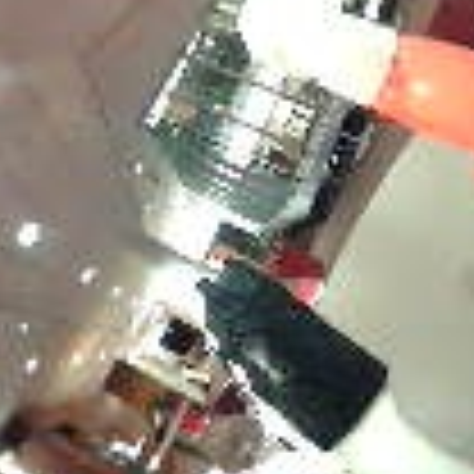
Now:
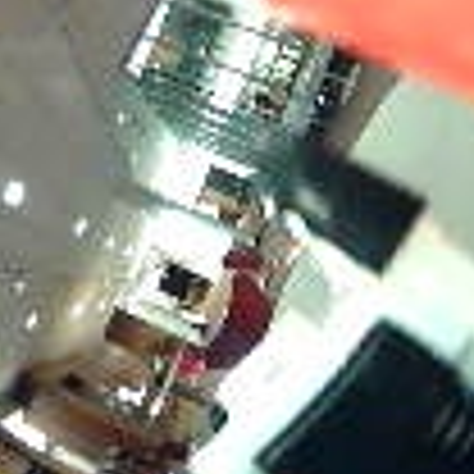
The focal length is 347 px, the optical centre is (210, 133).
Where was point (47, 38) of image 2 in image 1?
[73, 86]
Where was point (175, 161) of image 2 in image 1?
[185, 215]
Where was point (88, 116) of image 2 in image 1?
[105, 162]
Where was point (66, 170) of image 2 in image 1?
[78, 215]
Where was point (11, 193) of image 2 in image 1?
[23, 233]
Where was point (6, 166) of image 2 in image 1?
[19, 203]
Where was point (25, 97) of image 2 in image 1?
[46, 141]
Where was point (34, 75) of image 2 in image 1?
[57, 119]
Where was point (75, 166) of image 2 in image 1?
[88, 212]
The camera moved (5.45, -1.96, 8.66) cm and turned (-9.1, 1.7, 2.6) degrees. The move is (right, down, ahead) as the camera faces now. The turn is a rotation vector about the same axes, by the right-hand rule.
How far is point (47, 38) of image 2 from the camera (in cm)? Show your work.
Match in image 1: (73, 86)
Lens distortion: too large to triangulate
Depth ≈ 289.6 cm
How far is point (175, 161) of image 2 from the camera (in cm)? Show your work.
Match in image 1: (185, 215)
Lens distortion: small
Corrected for the turn = (185, 215) rotated by (9.1, -1.7, -2.6) degrees = (178, 160)
Disparity in x = 178 − 175 = 3 px, too small to triangulate
Depth ≈ 637.2 cm
